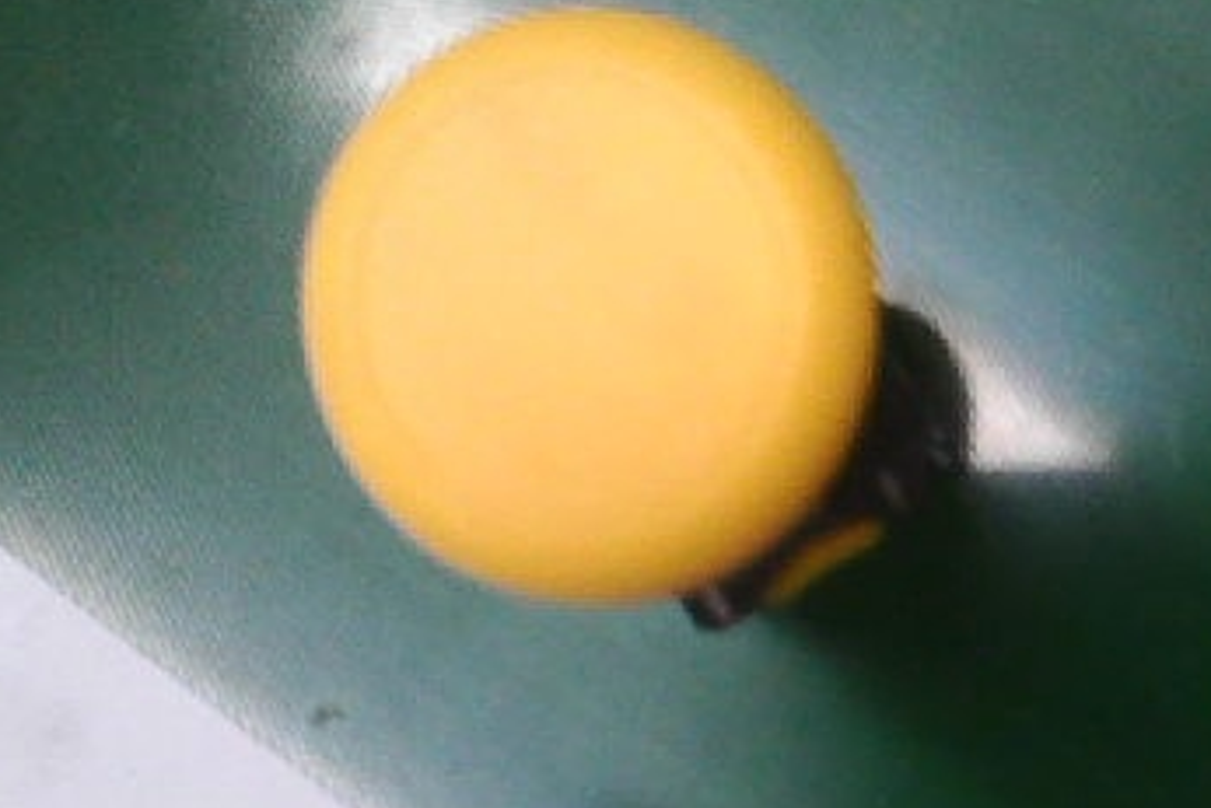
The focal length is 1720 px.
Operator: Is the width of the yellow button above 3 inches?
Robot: No
